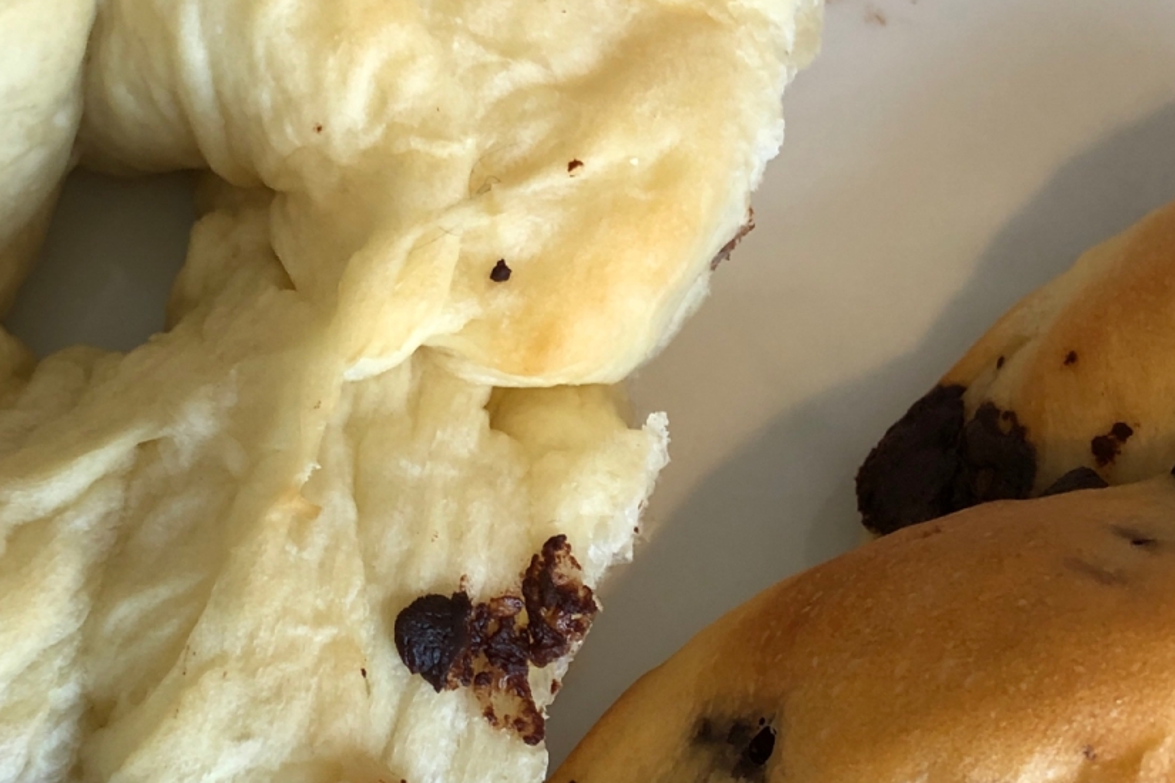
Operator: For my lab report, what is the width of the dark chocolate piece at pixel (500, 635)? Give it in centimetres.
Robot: 1.2 centimetres.
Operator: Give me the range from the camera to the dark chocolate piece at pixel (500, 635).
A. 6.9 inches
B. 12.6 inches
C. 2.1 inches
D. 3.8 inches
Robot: A
